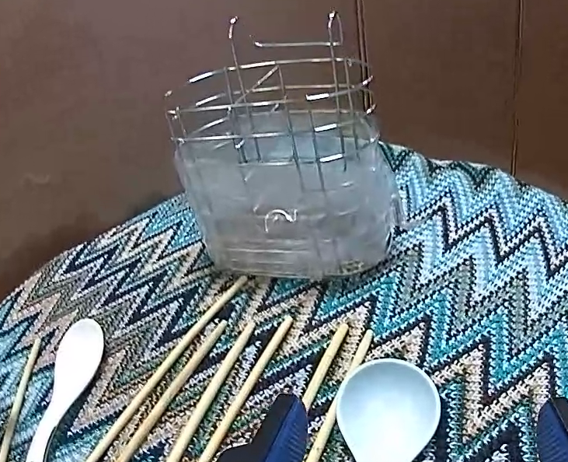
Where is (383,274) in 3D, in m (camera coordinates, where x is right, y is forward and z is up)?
(0.069, 0.326, -0.030)

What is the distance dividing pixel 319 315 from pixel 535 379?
0.141 metres

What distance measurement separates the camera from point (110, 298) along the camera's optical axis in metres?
0.372

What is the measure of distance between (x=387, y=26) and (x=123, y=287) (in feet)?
1.349

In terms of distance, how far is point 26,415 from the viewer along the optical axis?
0.286 meters

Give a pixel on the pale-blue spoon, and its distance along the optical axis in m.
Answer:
[384, 445], 0.206 m

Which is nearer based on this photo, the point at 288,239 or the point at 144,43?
the point at 288,239

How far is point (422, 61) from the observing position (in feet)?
1.908

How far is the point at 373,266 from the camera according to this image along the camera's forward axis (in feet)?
1.066

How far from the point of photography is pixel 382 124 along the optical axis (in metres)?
0.599

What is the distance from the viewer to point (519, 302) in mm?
276

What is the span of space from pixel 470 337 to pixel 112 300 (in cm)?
27.3

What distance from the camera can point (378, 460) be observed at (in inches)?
7.97

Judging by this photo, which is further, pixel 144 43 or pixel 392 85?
pixel 392 85

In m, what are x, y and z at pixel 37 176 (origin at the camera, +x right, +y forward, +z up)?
(-0.247, 0.426, 0.057)

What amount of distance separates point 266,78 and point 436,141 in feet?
0.959

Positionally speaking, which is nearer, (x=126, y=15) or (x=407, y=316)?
(x=407, y=316)

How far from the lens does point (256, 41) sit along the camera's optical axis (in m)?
0.476
